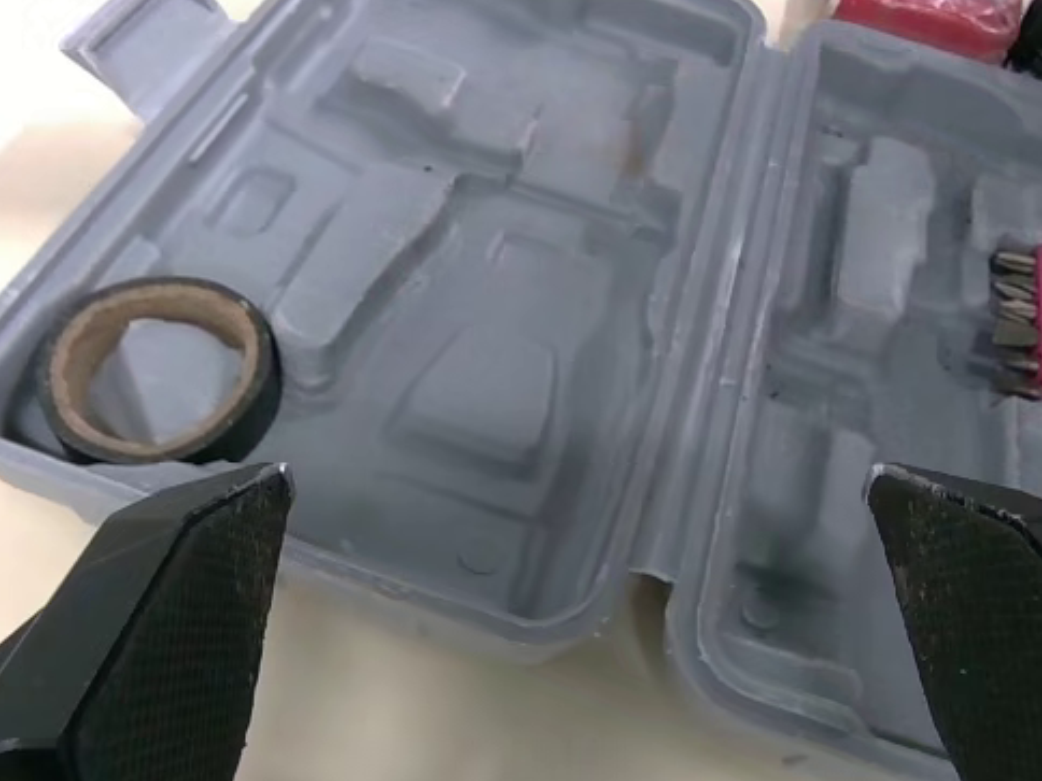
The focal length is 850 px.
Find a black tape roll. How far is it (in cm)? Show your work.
Pixel: (89, 330)
Endpoints: (39, 373), (278, 366)
Size in the image = √((278 - 39)² + (373 - 366)²) = 239 px
Actual size ≈ 4.2 cm
Depth = focal length × actual size / size in the image = 850 × 4.2 / 239 = 14.9 cm
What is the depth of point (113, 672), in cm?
6.1
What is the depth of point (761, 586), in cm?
15.4
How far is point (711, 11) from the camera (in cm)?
23.4
